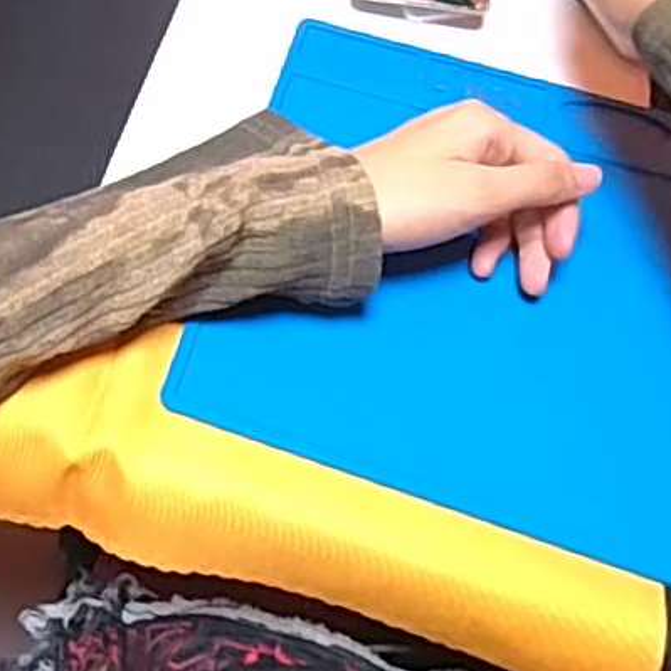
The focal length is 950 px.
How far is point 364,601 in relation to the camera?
0.384 metres

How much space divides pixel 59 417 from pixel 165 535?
0.059m

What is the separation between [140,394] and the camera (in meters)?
0.369

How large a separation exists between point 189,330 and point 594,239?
18.3 cm

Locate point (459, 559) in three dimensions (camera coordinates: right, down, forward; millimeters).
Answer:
(41, 77, 380)

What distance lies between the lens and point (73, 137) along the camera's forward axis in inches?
16.65

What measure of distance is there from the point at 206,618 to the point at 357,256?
0.198 metres

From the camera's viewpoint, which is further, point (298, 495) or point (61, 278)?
point (298, 495)

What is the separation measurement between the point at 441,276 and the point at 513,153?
0.060 m

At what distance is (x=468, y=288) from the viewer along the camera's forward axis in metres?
0.420

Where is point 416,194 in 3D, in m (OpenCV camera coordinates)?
(0.030, -0.055, 0.371)

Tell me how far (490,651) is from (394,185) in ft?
0.559

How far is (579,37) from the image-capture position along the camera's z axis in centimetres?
51.4

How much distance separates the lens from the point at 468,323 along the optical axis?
0.416 metres

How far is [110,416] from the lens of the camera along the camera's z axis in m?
0.363

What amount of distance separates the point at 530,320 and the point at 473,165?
0.250ft

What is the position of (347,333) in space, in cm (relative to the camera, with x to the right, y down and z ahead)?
(0.3, -0.2, 40.4)

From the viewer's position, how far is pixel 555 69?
0.499m

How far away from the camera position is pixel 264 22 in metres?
0.479
